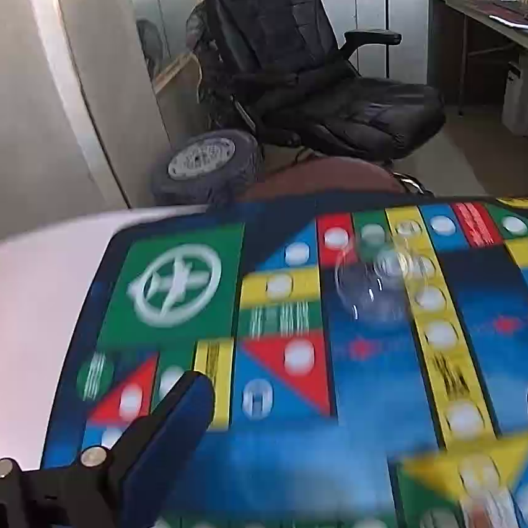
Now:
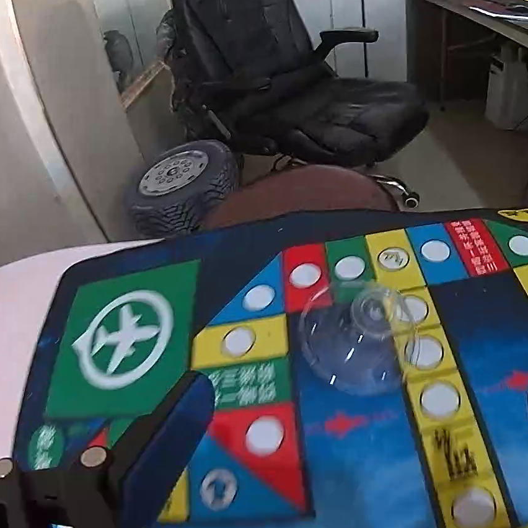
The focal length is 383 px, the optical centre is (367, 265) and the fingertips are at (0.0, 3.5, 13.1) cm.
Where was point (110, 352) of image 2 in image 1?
[163, 294]
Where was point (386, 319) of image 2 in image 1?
[401, 272]
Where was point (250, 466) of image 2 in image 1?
[285, 379]
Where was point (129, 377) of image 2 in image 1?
[181, 315]
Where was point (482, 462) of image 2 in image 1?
[473, 385]
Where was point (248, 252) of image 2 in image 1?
[287, 218]
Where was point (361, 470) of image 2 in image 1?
[377, 384]
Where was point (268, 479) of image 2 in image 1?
[300, 389]
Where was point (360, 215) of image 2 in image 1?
[382, 195]
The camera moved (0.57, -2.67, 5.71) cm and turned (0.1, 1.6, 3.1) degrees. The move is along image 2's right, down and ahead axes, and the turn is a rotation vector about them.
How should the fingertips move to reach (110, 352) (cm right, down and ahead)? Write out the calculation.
In image 1: (163, 294)
Lens distortion: too large to triangulate
Depth ~ 21.4 cm
Right of the camera ~ -17.6 cm
Down from the camera ~ 5.9 cm
Offset = (right, down, depth) - fingertips = (-17.6, 5.9, 21.4) - (0.0, 3.5, 13.1) = (-17.6, 2.4, 8.3) cm
If I closed now, would that point be between the fingertips? no
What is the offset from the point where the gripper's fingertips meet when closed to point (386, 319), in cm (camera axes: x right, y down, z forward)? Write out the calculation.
In image 1: (401, 272)
Lens distortion: small
With the camera's turn undone = (401, 272) rotated by (-0.1, -1.6, -3.1) degrees = (391, 271)
Parallax in y = 271 - 319 = -48 px
Pixels from centre = 271 - 265 = 6 px
Depth = (focal length * move down - pixels from centre * move ahead) / parallax = (383 * (-2.67) - 6 * 5.71) / (-48) = (-1022.61 - 34.26) / (-48) = -1056.87 / (-48) = 22.0 cm
Right of the camera = (x - centre x) * depth / focal length = (386 - 367) * 22.0 / 383 = 1.1 cm
Down from the camera = (y - centre y) * depth / focal length = (319 - 265) * 22.0 / 383 = 3.1 cm
Offset = (right, down, depth) - fingertips = (1.1, 3.1, 22.0) - (0.0, 3.5, 13.1) = (1.1, -0.4, 8.9) cm
If I closed now, would that point be between the fingertips? no
